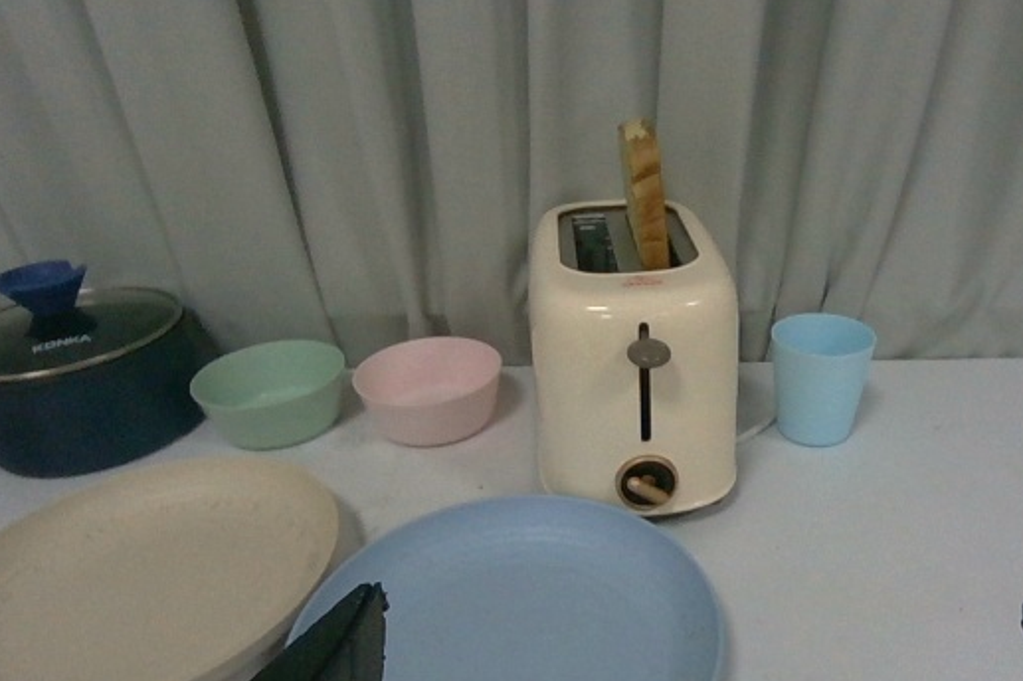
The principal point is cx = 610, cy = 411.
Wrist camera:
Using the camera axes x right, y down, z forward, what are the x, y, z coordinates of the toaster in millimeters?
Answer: [13, -38, 444]
